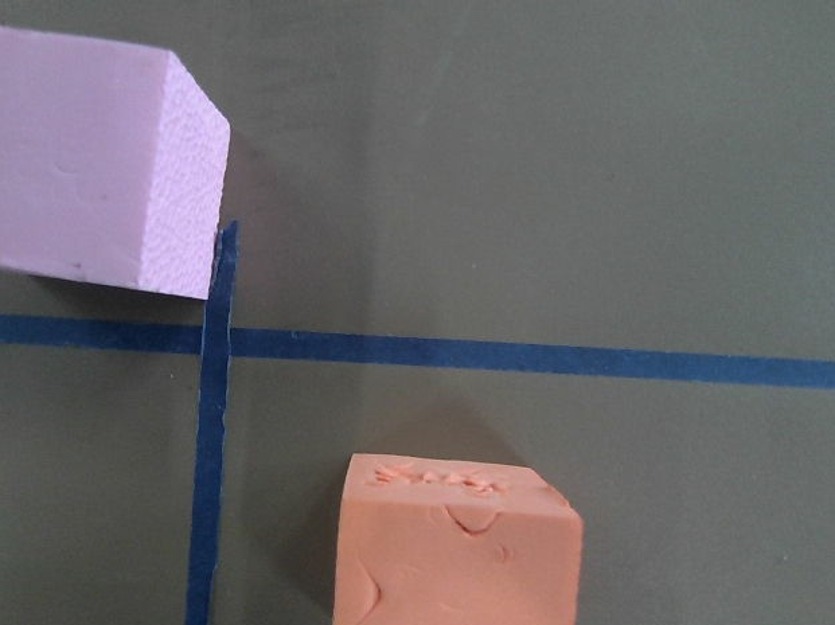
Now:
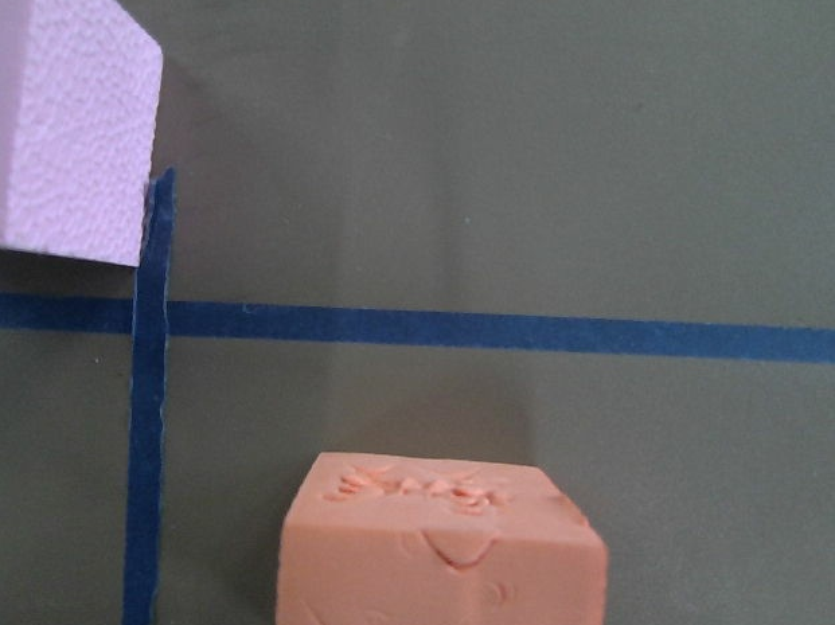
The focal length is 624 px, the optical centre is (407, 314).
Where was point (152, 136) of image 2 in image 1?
[221, 194]
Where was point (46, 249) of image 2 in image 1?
[158, 289]
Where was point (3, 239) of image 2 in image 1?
[136, 283]
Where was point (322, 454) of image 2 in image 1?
[354, 455]
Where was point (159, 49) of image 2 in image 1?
[228, 124]
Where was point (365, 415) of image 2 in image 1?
[389, 423]
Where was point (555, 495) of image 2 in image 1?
[544, 486]
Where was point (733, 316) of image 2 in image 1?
[687, 346]
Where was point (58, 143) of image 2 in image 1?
[171, 210]
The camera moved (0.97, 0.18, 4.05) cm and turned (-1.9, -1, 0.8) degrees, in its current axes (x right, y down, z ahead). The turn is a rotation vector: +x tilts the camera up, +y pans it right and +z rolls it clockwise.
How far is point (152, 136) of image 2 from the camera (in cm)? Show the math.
Match in image 1: (221, 194)
Lens distortion: small
With the camera's turn undone = (221, 194) rotated by (1.9, 1, -0.8) degrees = (230, 176)
Disparity in x = 230 - 152 = 78 px
Pixels from centre = 230 - 407 = -177 px
Depth = (focal length × move right - pixels from centre × move ahead) / disparity = (624 × 0.97 - (-177) × 4.05) / 78 = (605.28 - (-716.85)) / 78 = 1322.13 / 78 = 17.0 cm
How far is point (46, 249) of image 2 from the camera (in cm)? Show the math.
Match in image 1: (158, 289)
Lens distortion: small
With the camera's turn undone = (158, 289) rotated by (1.9, 1, -0.8) degrees = (170, 272)
Disparity in x = 170 - 46 = 124 px
Pixels from centre = 170 - 407 = -237 px
Depth = (focal length × move right - pixels from centre × move ahead) / disparity = (624 × 0.97 - (-237) × 4.05) / 124 = (605.28 - (-959.85)) / 124 = 1565.13 / 124 = 12.6 cm
